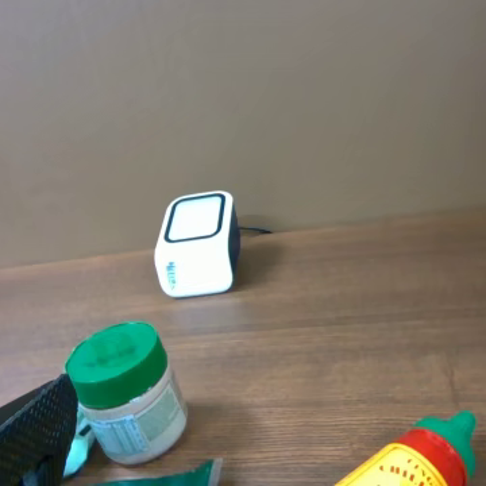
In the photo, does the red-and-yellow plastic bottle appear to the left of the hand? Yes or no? No.
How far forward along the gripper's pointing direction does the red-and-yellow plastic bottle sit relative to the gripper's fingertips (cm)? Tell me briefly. Roughly 8.7 cm ahead of the tips.
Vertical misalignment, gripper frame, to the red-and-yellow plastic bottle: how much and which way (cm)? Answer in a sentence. Offset is 12.6 cm down.
